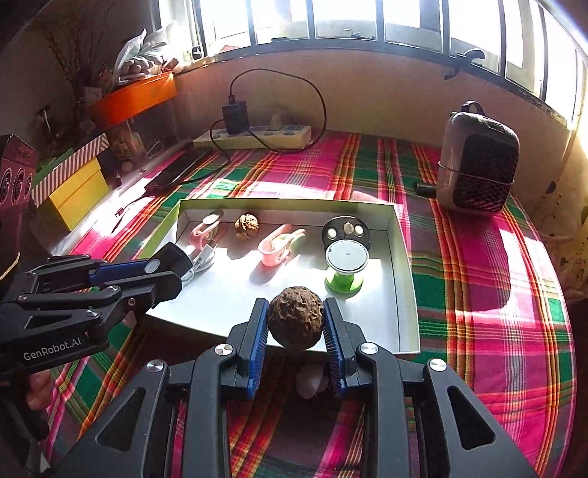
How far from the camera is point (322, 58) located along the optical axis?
0.371 m

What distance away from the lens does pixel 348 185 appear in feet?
1.013

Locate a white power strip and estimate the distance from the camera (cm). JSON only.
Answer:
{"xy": [286, 140], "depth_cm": 40.2}

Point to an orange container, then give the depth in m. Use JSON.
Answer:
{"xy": [133, 97], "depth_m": 0.346}

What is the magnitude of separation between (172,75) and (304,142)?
0.406 m

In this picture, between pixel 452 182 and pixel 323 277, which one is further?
pixel 452 182

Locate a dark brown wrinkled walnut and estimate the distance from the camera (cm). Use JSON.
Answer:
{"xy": [296, 318], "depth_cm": 9.8}

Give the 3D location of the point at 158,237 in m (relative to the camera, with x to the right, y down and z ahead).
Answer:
(-0.146, -0.003, 0.218)

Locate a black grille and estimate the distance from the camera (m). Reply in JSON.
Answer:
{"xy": [478, 172], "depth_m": 0.199}

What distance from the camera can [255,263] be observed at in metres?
0.219

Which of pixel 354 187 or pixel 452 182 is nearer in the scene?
pixel 452 182

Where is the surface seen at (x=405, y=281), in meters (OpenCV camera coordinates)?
(0.086, 0.032, 0.160)

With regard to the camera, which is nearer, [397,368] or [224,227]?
[397,368]

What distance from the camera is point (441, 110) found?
355 millimetres

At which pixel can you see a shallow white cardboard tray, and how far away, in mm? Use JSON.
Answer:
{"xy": [405, 296], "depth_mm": 155}

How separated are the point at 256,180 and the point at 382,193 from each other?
7.19 inches

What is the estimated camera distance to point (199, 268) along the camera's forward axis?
0.699 feet

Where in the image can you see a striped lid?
[74,162]

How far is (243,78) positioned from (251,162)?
26.4 centimetres

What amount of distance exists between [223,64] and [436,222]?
56.6 cm

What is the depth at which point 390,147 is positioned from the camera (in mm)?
409

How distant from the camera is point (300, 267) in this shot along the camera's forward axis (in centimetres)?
21.2

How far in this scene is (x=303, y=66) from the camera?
0.395m
